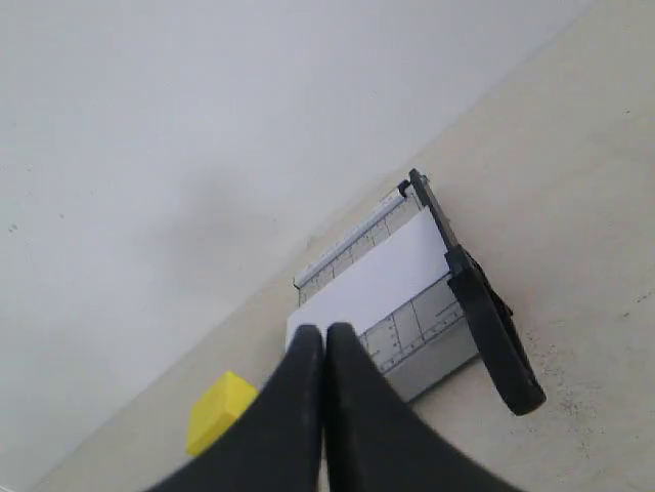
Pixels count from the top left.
how far is the hand from the paper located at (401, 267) at the finger tips -> Something like 13.5 inches.
Quick sanity check: is the yellow cube closer than 26 inches to the end effector tips? Reply YES or NO. -> YES
